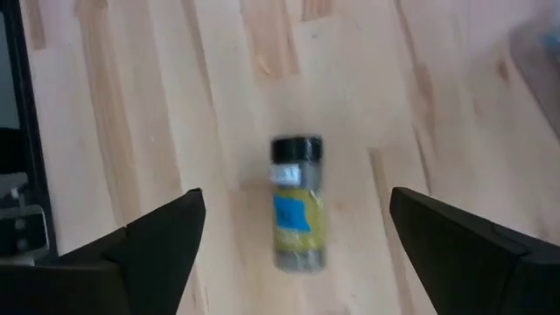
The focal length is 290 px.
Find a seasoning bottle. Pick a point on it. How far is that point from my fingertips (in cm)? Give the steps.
Where the fingertips would meet: at (305, 205), depth ≈ 10.9 cm
Seasoning bottle: at (296, 151), depth ≈ 21.8 cm
Ahead = object depth - fingertip depth = 21.8 - 10.9 = 10.9 cm
Right of the fingertips ≈ 0.3 cm
Down from the fingertips ≈ -2.2 cm
Distance = sqrt(ahead^2 + right^2 + down^2) = sqrt(10.9^2 + 0.3^2 + (-2.2)^2) = 11.1 cm
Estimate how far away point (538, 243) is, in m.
0.067
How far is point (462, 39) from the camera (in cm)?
24.8
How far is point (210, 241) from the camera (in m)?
0.267
